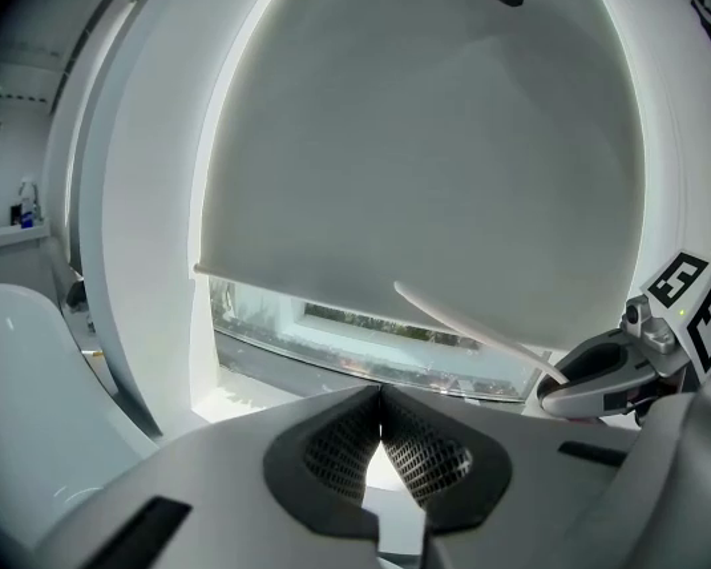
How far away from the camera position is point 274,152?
0.842 feet

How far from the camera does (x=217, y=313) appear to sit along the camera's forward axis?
70.0 cm

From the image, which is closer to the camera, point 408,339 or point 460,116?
point 460,116

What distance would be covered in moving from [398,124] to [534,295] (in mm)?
286

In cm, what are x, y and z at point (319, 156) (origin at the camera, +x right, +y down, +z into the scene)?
(-5.1, -17.0, 24.2)

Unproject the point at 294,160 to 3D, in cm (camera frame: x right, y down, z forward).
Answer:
(-8.8, -17.1, 25.2)

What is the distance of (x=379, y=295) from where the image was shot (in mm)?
253

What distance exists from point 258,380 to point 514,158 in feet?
2.278

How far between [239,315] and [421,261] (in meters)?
0.720

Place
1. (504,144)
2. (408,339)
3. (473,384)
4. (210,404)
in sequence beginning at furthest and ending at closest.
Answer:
(408,339)
(473,384)
(210,404)
(504,144)

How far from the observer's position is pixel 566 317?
19.4 cm

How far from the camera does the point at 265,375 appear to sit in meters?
0.481

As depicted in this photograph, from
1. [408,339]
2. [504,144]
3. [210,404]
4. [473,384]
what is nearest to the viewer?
[504,144]

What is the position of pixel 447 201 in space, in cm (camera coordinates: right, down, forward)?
(10.8, -10.2, 21.6)

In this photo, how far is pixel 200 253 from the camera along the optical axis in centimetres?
32.8

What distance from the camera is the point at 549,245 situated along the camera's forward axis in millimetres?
189

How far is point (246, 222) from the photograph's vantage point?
0.289 m

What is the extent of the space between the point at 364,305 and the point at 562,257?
0.924 feet

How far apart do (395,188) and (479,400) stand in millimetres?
537

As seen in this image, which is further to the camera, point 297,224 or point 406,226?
point 297,224

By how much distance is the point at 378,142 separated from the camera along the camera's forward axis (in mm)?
221

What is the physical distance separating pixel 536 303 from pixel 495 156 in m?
0.201
